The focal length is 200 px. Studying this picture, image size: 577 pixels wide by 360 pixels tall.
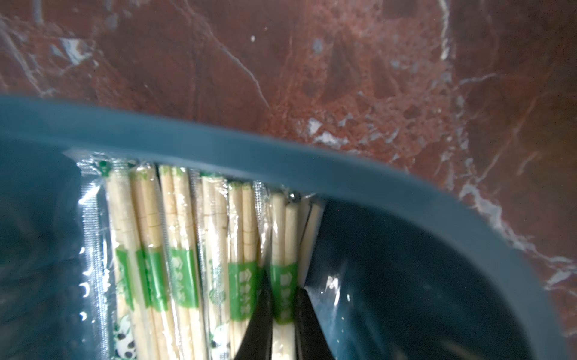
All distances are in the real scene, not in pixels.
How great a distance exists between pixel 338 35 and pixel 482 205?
0.321 feet

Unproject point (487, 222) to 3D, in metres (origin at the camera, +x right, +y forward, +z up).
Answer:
(0.097, 0.096, -0.018)

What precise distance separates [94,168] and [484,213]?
178 mm

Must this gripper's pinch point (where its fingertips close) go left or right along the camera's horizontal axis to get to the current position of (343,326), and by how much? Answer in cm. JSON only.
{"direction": "right", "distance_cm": 3.0}

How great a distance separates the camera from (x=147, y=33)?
0.085 m

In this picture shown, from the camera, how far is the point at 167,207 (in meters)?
0.085

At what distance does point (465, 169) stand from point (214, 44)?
0.122 m

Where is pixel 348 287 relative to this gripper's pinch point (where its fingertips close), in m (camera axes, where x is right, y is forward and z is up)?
(0.032, 0.004, 0.001)

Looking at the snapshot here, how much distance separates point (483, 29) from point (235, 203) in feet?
0.395

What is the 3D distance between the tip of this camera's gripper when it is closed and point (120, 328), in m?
0.084

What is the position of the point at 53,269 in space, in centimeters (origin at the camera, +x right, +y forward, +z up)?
(-10.6, 9.3, -3.8)

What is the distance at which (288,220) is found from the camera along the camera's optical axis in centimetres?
8.4

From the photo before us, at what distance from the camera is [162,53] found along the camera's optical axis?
0.086 m

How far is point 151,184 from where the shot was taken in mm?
85

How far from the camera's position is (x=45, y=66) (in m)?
0.088

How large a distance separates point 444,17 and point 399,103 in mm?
34

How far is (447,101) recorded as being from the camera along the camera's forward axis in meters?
0.087

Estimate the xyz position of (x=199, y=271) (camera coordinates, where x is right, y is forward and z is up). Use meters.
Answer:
(-0.037, 0.090, -0.038)

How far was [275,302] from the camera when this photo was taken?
3.46 inches

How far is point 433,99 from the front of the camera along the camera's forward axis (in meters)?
0.087

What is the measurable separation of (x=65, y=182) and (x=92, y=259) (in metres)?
0.036

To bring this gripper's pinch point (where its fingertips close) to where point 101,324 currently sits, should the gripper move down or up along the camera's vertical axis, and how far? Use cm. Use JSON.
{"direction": "down", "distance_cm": 1.7}
